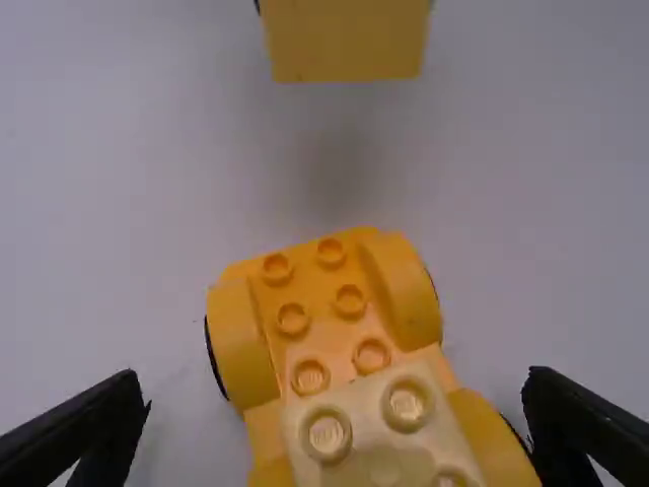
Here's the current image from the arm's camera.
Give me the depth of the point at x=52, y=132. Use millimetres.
Somewhere near 182 millimetres.
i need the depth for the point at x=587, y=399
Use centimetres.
Roughly 7.4 centimetres.
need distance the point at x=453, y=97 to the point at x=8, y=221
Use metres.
Roughly 0.197 metres in a straight line.
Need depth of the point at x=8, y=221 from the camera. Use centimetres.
Maybe 15.4 centimetres.
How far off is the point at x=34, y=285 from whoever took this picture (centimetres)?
Depth: 13.8 centimetres.
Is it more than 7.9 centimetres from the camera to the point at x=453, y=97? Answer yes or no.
Yes.
